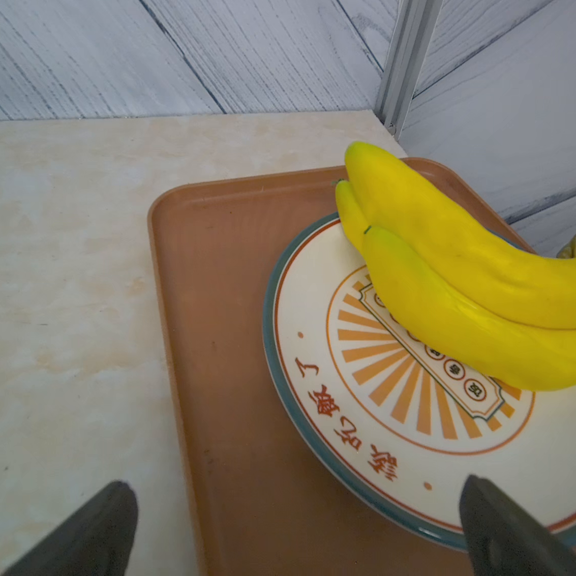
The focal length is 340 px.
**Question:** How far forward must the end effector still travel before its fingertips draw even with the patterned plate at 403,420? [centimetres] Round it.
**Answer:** Roughly 6 centimetres.

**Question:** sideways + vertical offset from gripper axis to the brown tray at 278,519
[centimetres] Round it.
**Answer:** Go 1 centimetre to the left and 6 centimetres down.

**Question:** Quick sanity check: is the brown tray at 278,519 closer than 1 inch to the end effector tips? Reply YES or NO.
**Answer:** NO

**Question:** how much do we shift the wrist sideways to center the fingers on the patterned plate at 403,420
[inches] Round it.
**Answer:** 2 inches to the right, approximately.

